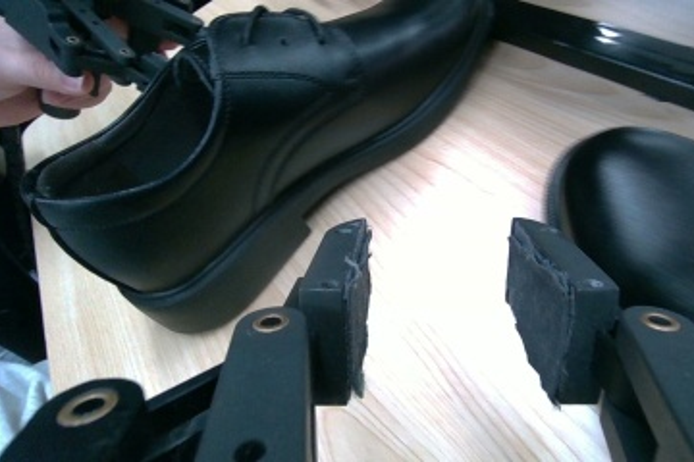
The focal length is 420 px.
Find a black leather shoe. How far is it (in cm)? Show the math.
Pixel: (293, 99)
Opposite edges: (197, 40), (334, 185)
Apparent size = sqrt((334 - 197)^2 + (185 - 40)^2) = 199 px
Actual size ≈ 9.5 cm
Distance from the camera = focal length * actual size / apparent size = 420 * 9.5 / 199 = 20.1 cm
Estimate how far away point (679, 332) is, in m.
0.065
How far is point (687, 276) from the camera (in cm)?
12.2
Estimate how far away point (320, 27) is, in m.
0.205
